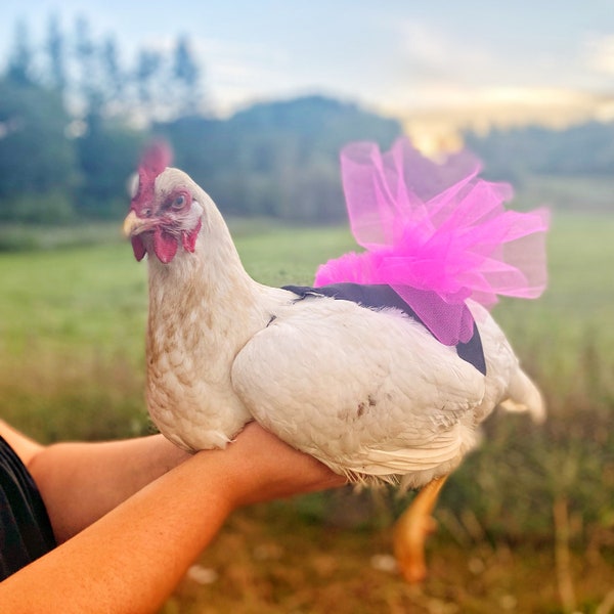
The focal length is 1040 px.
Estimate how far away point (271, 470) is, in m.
0.841
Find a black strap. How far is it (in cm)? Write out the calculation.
Pixel: (390, 300)
Edge pixels: (286, 286), (482, 349)
Apparent size = √((482 − 286)² + (349 − 286)²) = 206 px
Actual size ≈ 16.8 cm
Distance = focal length × actual size ÷ apparent size = 1040 × 16.8 ÷ 206 = 84.8 cm
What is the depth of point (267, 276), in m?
0.907
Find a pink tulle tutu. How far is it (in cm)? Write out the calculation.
Pixel: (437, 234)
Edge pixels: (343, 185), (541, 292)
Apparent size = √((541 − 343)² + (292 − 185)²) = 225 px
Actual size ≈ 18.7 cm
Distance = focal length × actual size ÷ apparent size = 1040 × 18.7 ÷ 225 = 86.4 cm
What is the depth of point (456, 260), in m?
0.835
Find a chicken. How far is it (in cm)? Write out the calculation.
Pixel: (311, 356)
Edge pixels: (124, 227), (474, 442)
Apparent size = √((474 − 124)² + (442 − 227)²) = 411 px
Actual size ≈ 32.6 cm
Distance = focal length × actual size ÷ apparent size = 1040 × 32.6 ÷ 411 = 82.5 cm
